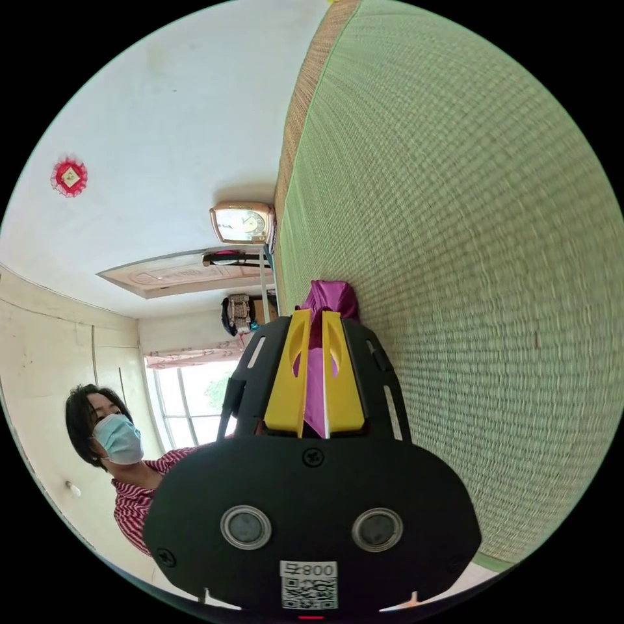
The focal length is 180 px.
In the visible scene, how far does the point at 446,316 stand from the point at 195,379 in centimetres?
406.9

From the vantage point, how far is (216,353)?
3.014 metres

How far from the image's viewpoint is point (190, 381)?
3054 mm

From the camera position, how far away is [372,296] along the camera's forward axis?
8.41 inches

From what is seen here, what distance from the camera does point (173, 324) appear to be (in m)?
2.913

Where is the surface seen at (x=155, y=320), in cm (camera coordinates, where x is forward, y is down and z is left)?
(280.8, 9.1, 315.7)

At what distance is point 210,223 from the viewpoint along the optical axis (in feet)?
3.304

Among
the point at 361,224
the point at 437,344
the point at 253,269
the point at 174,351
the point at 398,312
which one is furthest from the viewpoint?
the point at 174,351

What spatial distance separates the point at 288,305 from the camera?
2.787 ft

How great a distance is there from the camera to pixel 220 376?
3208 mm

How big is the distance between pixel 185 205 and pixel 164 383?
12.409 feet

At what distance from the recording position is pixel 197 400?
305.2 centimetres

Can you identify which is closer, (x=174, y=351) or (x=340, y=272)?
(x=340, y=272)

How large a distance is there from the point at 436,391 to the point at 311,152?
1.658 feet

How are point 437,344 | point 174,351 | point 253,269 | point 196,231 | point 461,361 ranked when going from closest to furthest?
point 461,361 → point 437,344 → point 196,231 → point 253,269 → point 174,351

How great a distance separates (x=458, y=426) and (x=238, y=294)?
2.825 m

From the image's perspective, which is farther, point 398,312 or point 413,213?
point 398,312

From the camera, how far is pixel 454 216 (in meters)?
0.096

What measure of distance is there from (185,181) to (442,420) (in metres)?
1.158

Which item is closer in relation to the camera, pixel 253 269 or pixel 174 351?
pixel 253 269

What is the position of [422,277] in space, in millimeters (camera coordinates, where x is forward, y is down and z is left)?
(139, -33, -93)

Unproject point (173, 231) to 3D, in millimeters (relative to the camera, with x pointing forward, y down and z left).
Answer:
(958, -582, 974)

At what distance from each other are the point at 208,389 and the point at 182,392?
0.603 metres
